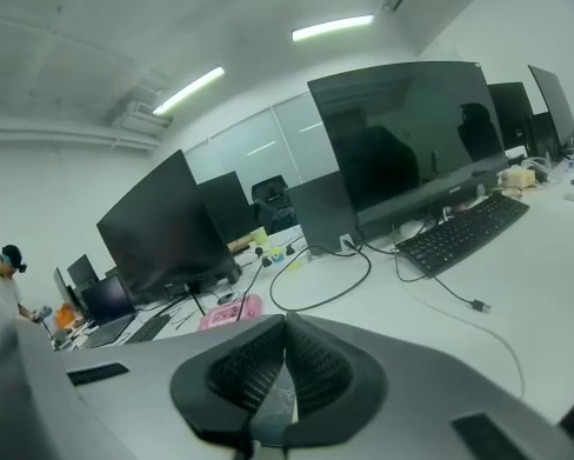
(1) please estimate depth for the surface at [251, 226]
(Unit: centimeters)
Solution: 109.6 centimeters
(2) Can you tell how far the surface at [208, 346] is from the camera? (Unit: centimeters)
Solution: 6.4 centimeters
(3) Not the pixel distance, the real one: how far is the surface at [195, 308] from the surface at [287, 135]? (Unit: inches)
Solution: 117.0 inches
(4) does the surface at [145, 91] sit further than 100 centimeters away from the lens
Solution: yes
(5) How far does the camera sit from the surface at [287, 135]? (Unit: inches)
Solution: 111.4 inches
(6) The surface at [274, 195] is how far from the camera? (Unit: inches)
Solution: 63.8 inches
